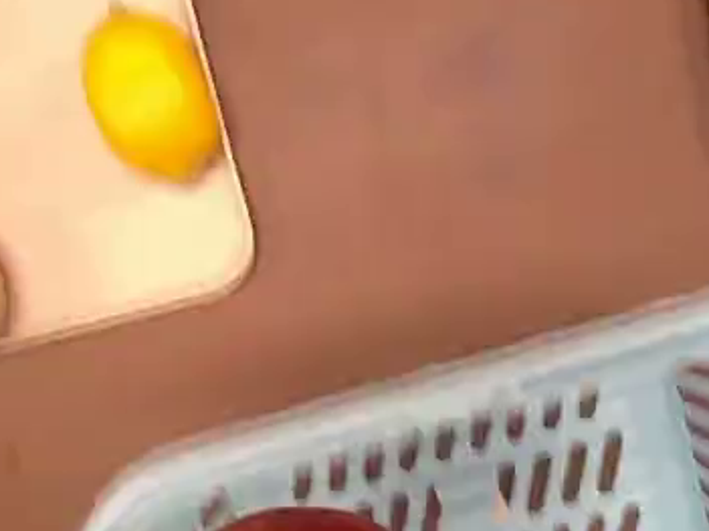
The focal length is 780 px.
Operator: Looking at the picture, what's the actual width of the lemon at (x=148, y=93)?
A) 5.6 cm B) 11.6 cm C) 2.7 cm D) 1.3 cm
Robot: A) 5.6 cm
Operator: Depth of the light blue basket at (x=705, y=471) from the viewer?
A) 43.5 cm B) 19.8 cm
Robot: A) 43.5 cm
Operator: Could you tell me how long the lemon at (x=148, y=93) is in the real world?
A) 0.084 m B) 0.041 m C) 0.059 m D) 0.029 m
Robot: A) 0.084 m
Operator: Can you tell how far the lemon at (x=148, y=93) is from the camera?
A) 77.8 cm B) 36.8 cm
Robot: B) 36.8 cm
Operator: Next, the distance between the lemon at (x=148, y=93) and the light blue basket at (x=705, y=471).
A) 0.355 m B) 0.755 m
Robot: A) 0.355 m
